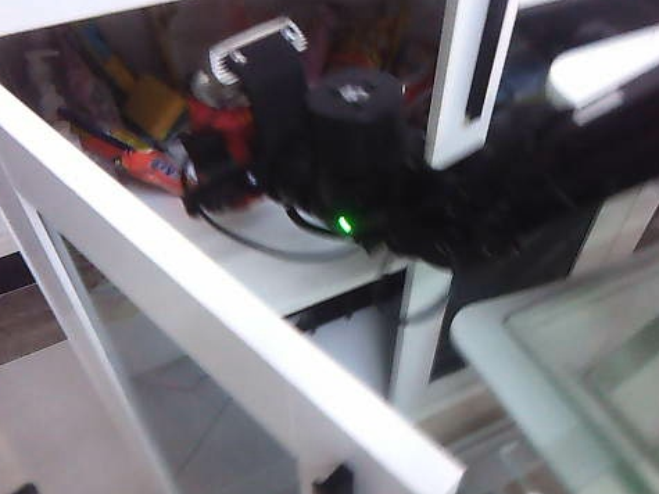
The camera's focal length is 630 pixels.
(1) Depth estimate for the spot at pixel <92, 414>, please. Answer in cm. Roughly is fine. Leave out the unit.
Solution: 121
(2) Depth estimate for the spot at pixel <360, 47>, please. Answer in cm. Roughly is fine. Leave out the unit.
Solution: 91
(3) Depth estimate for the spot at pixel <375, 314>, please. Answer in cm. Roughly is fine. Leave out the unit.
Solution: 124
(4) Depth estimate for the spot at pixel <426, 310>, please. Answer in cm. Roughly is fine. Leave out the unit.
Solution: 89
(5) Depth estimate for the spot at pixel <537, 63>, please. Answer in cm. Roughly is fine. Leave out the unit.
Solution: 64
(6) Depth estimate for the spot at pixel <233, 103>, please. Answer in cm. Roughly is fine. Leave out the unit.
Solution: 48
